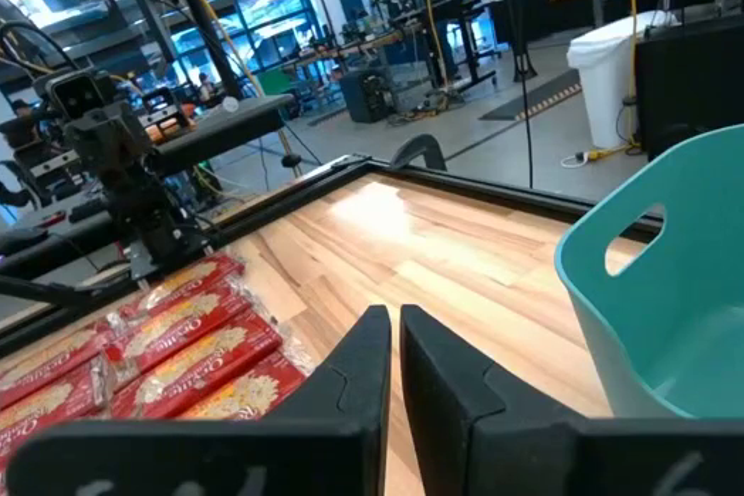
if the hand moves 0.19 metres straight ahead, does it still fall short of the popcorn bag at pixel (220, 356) yes
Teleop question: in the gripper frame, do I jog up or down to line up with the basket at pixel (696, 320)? down
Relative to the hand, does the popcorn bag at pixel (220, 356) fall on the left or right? left
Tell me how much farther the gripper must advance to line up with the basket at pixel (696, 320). 153 millimetres
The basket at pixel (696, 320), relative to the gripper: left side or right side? right
